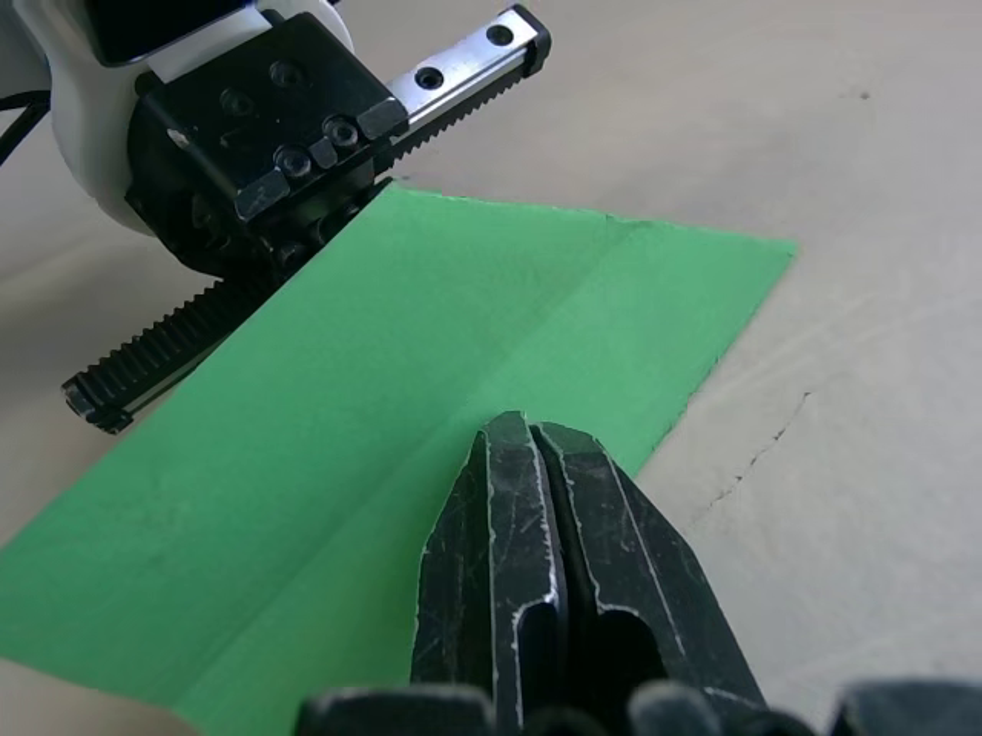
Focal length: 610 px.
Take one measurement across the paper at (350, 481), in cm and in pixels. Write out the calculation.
Actual span ≈ 12.6 cm
Opposite edges: (124, 693), (628, 221)
Apparent span = √((628 - 124)² + (693 - 221)²) = 691 px
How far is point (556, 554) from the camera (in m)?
0.063
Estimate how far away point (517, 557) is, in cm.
6.2
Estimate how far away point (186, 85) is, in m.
0.111
